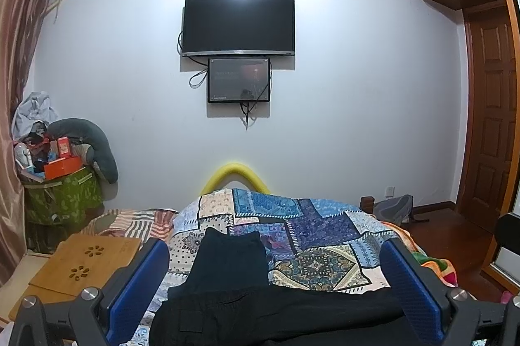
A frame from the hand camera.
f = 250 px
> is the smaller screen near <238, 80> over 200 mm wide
Yes
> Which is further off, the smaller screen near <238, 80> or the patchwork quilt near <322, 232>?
The smaller screen
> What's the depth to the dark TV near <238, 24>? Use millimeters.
Approximately 1437 mm
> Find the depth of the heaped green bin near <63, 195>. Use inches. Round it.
Approximately 44 in
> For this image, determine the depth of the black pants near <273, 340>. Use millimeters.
Approximately 346 mm
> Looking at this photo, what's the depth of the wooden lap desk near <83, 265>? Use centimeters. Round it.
Approximately 61 cm
